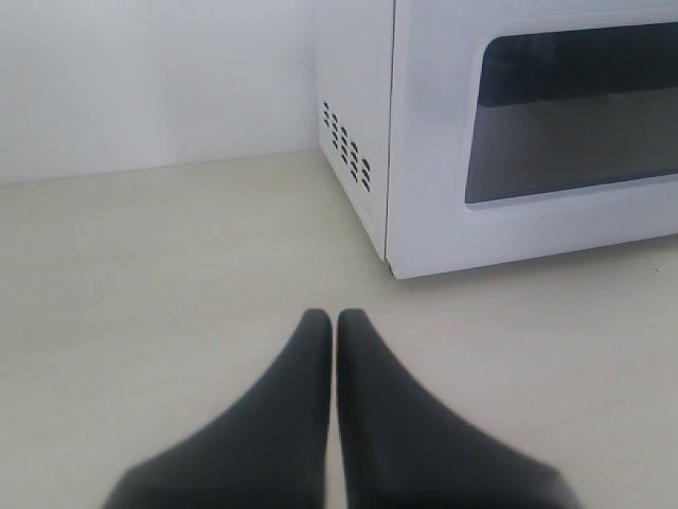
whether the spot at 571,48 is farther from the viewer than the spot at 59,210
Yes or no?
no
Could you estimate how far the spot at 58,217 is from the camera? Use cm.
52.1 centimetres
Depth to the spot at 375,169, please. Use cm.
40.0 centimetres
